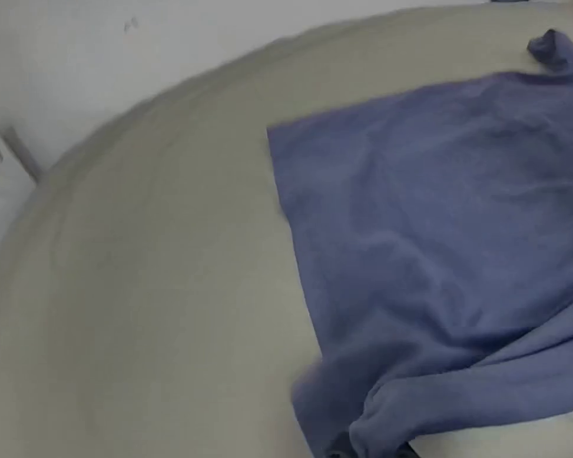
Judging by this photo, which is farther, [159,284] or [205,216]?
[205,216]

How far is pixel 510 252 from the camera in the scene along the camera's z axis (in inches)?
8.04

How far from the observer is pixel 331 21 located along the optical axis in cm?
98.7

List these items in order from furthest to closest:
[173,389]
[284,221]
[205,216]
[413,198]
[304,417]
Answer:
[205,216]
[284,221]
[413,198]
[173,389]
[304,417]

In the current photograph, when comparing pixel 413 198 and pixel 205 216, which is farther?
pixel 205 216

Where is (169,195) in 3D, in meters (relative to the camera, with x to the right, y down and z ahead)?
(-0.158, -0.048, 0.441)

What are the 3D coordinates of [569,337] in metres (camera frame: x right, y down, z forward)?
(0.169, 0.060, 0.143)

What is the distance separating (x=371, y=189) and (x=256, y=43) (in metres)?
0.95

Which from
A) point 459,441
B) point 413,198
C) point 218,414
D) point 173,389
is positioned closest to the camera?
point 459,441

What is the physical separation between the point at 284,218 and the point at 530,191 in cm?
22.3

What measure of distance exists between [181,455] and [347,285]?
0.18m

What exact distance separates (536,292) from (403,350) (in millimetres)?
101

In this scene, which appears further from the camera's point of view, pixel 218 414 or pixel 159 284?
pixel 159 284

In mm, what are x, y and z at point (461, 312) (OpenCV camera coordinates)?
(110, 52, 186)

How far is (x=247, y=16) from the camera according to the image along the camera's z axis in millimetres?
966

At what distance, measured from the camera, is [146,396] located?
24.3cm

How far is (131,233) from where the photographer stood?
16.48 inches

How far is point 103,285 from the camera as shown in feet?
1.22

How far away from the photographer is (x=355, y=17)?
0.98m

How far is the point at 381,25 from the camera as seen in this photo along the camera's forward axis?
755 millimetres

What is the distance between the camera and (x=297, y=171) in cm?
35.7

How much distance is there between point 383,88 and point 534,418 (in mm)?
451

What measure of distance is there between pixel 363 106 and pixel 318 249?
24.3cm
